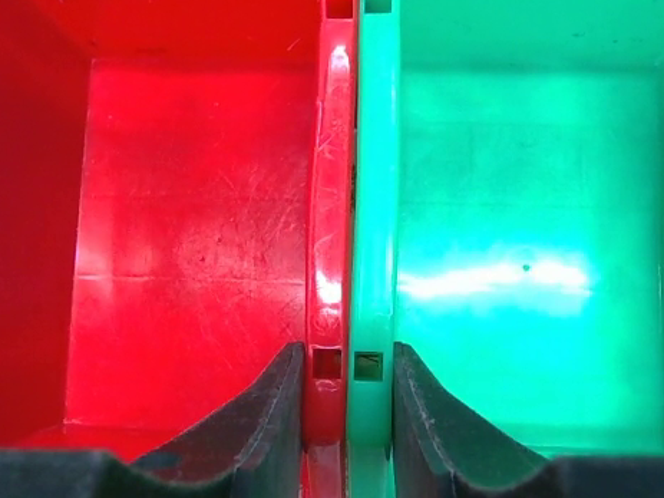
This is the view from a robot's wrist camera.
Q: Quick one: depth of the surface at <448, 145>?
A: The surface at <448, 145> sits about 21.5 cm away.
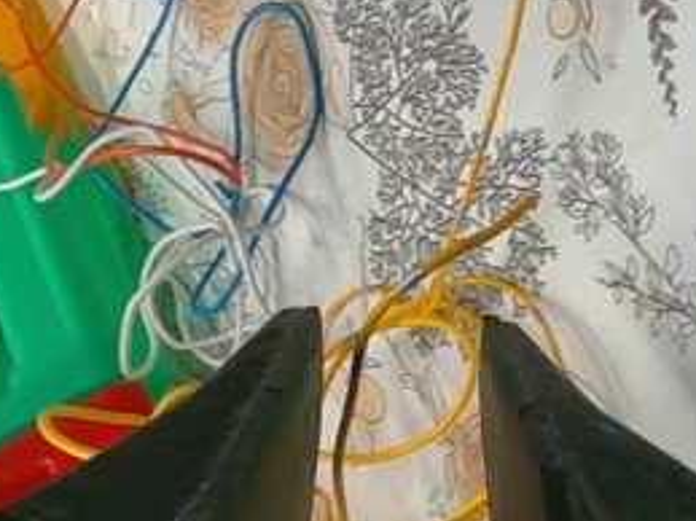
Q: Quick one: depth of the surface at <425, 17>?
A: The surface at <425, 17> sits about 20.5 cm away.
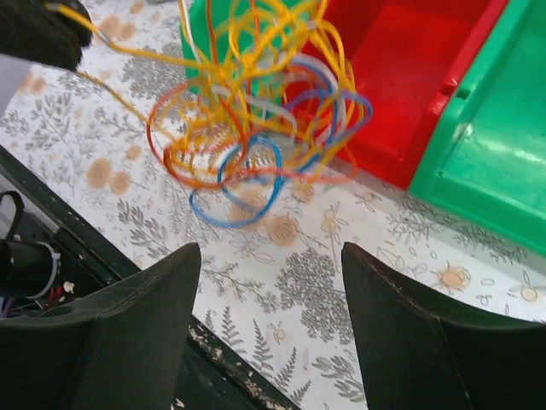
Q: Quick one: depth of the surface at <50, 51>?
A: The surface at <50, 51> sits about 9.0 cm away.
